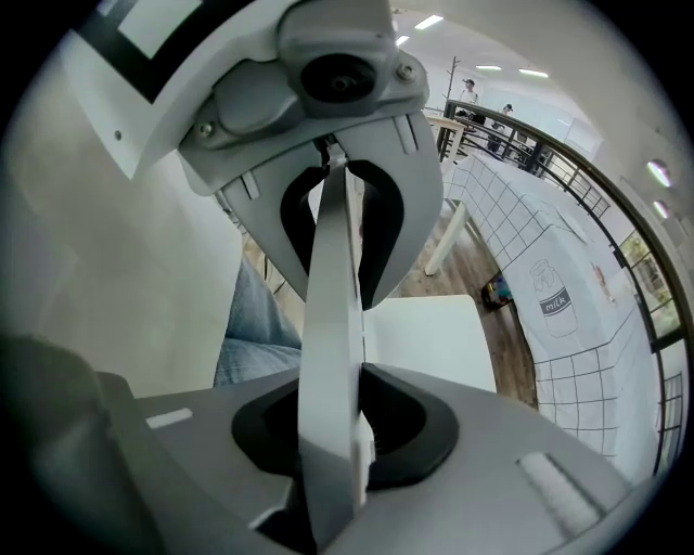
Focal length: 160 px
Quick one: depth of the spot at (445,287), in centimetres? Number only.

98.1

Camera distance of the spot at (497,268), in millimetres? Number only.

1068

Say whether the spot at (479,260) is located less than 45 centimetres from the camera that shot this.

no

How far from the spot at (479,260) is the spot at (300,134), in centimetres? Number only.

150.9

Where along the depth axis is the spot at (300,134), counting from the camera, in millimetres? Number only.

47

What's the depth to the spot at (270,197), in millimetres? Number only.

62

